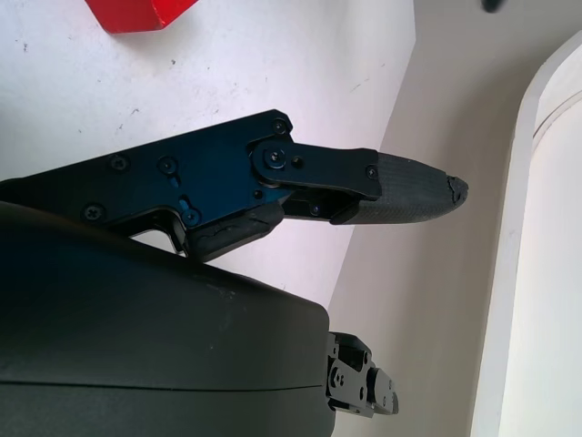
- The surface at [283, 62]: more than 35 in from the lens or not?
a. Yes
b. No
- b
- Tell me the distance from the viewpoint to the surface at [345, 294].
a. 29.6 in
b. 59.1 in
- a
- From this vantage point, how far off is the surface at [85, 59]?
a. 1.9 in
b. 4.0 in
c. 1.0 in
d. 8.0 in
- d
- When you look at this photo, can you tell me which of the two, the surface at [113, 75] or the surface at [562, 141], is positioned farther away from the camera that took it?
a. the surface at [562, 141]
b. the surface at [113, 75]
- a
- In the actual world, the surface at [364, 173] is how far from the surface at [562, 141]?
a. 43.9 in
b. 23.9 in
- a
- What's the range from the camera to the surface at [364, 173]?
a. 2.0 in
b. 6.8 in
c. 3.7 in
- c
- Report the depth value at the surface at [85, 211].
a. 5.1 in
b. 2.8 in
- b
